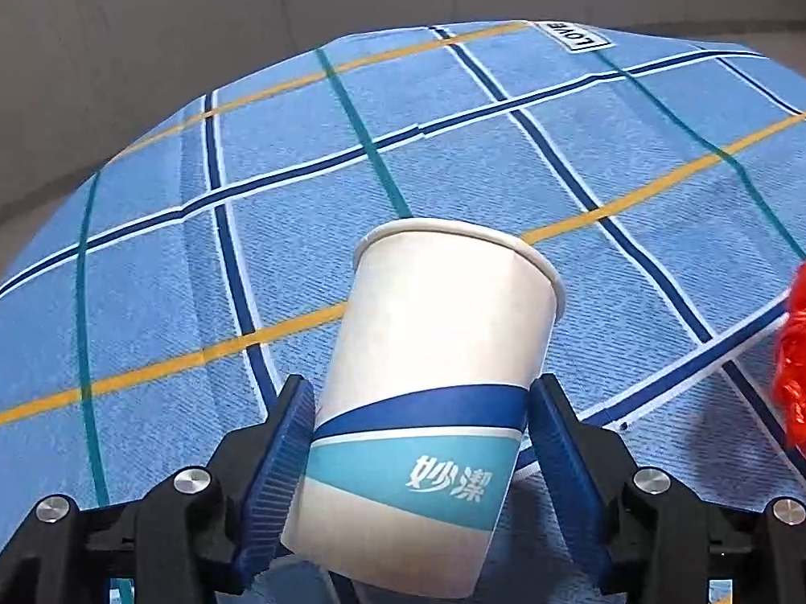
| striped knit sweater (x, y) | Not in this picture. |
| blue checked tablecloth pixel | (499, 137) |
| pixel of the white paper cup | (450, 315) |
